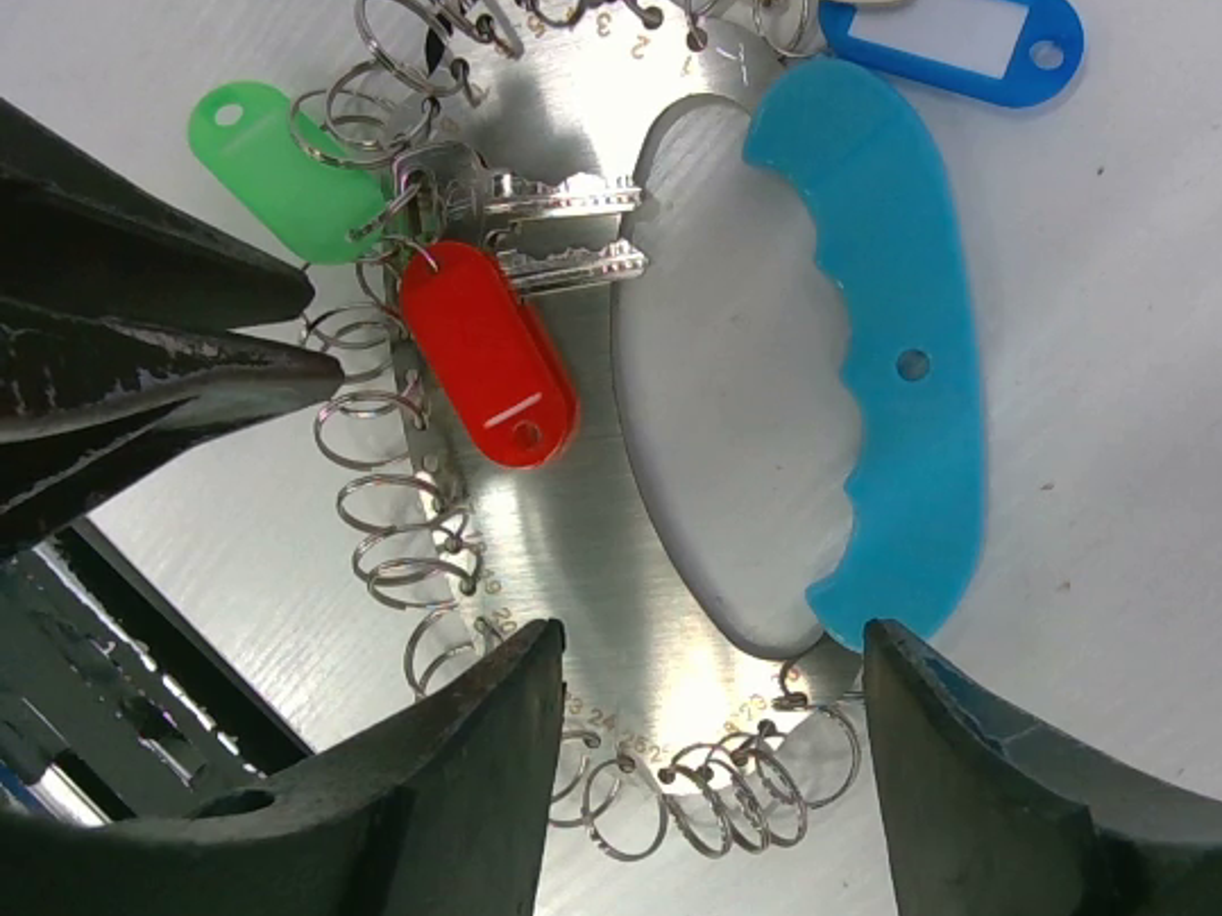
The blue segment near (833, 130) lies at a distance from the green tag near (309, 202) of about 105 mm.
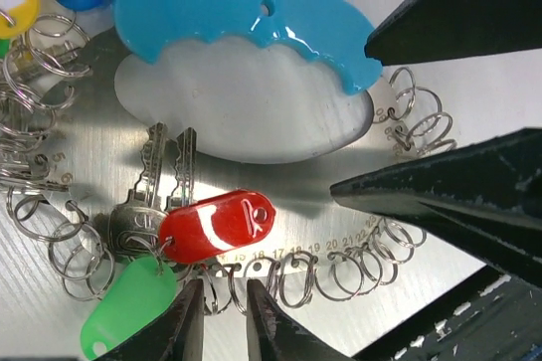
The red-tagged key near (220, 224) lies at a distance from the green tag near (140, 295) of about 41 mm.
